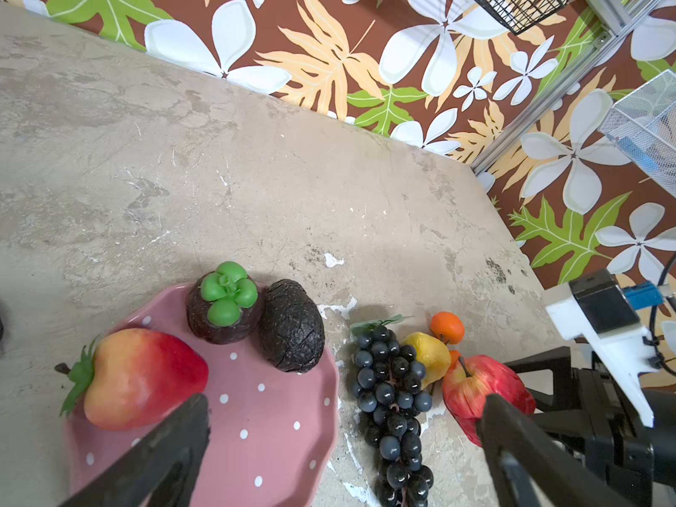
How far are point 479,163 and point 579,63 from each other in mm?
293

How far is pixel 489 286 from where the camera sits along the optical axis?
21.02 inches

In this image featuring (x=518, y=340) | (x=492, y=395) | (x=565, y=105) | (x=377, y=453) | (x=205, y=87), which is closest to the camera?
(x=492, y=395)

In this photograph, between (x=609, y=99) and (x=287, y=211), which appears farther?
(x=609, y=99)

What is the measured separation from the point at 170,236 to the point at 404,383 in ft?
0.896

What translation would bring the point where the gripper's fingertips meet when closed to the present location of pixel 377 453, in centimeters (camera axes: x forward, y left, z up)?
(18.7, -3.6, -13.6)

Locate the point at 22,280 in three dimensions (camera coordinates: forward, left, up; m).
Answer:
(0.227, 0.244, -0.019)

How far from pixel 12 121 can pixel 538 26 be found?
0.841 meters

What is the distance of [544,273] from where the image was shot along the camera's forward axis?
70.4 cm

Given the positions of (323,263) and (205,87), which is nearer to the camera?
(323,263)

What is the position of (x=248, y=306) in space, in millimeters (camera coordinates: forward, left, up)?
(232, 72, -40)

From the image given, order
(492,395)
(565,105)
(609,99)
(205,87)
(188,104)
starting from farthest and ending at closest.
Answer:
1. (565,105)
2. (609,99)
3. (205,87)
4. (188,104)
5. (492,395)

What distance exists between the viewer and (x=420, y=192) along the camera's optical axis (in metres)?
0.597

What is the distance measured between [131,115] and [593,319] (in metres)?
0.499

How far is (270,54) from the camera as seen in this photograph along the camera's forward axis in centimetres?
50.1

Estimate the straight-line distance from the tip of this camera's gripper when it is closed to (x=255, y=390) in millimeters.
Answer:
185

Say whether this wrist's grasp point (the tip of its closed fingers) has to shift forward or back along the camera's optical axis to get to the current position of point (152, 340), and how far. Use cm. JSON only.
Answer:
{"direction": "forward", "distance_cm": 9.9}

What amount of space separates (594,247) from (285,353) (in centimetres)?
72.9

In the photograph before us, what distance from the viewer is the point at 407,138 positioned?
727 millimetres

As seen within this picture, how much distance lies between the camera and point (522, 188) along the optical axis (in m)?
0.762

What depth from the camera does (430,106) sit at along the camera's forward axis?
26.11 inches

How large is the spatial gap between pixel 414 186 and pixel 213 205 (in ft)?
1.350

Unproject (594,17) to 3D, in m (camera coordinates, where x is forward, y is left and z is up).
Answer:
(0.575, -0.537, 0.463)

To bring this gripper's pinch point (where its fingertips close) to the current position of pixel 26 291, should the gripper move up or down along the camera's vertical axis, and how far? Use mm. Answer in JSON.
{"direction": "up", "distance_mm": 22}

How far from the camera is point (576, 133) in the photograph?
65.9 cm

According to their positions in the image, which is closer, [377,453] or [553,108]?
[377,453]

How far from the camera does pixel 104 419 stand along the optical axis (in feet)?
0.562
